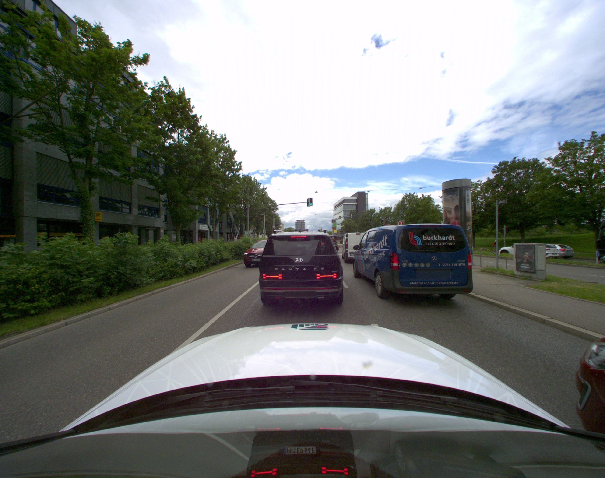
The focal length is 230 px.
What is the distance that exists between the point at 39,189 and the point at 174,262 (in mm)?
11527

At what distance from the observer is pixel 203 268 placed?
1209cm

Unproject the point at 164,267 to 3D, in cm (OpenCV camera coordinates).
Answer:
(-561, 118, 895)

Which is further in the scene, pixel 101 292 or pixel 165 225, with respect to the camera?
pixel 165 225

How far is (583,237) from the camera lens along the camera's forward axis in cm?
2882

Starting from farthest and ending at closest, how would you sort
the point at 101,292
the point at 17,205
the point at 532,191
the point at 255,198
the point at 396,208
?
1. the point at 396,208
2. the point at 255,198
3. the point at 532,191
4. the point at 17,205
5. the point at 101,292

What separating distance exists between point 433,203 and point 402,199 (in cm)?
2153

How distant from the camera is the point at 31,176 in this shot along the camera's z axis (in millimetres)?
12657

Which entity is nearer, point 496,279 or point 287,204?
point 496,279

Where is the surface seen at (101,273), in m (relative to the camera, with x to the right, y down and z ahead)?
(-5.36, 0.92, 5.91)

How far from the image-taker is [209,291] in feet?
23.0

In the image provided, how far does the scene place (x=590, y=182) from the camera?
68.9 feet

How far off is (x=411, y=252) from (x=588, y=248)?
123ft

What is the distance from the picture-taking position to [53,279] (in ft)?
16.7

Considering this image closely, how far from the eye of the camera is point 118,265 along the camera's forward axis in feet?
21.9

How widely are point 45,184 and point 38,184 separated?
1.68 ft

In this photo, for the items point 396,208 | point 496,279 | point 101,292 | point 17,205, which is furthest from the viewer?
point 396,208

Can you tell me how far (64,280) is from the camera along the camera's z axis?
5201 millimetres

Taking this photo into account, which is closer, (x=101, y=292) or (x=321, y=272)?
(x=321, y=272)

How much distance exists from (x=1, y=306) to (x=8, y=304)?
0.48ft

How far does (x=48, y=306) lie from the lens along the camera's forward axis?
16.1 ft

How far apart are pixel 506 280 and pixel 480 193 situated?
32.0 m

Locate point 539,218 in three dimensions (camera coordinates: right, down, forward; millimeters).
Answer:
(30219, -2447, 29361)
